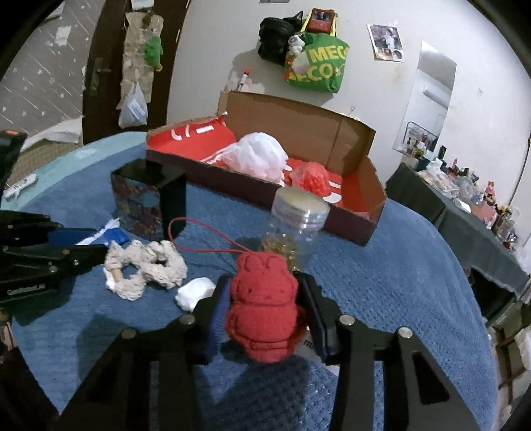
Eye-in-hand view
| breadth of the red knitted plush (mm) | 38 |
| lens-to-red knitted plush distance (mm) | 98 |
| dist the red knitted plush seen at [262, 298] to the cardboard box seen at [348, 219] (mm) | 165 |
